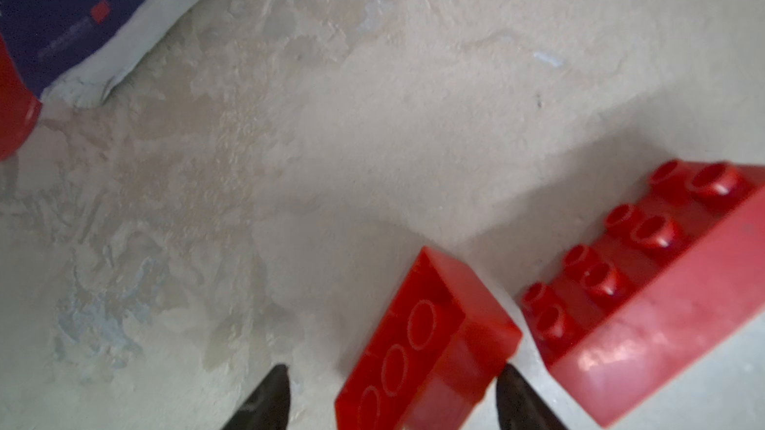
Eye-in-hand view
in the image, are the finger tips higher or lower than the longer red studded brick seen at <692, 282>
lower
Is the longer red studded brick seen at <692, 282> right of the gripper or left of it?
right
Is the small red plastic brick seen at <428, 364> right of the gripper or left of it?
right
